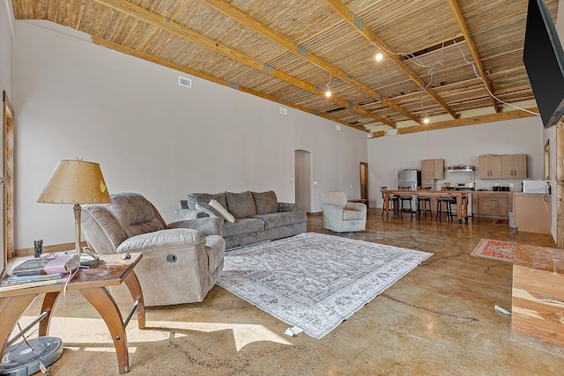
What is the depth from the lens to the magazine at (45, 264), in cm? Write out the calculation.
Edge pixels: (11, 270), (79, 263)
Actual size parallel to the image plane ≈ 36.2 cm
Size in the image = √((79 - 11)² + (270 - 263)²) = 68 px
Focal length ≈ 250 px
Depth = focal length · actual size / size in the image = 250 · 36.2 / 68 = 133.1 cm
